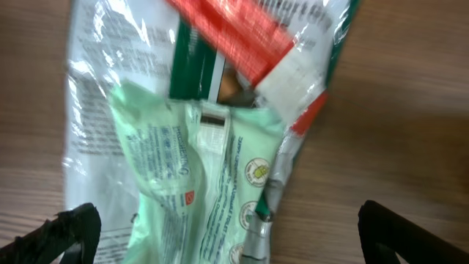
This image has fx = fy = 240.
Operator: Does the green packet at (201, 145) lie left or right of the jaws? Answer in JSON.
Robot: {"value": "left"}
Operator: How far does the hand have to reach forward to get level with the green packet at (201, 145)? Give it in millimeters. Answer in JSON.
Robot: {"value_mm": 19}
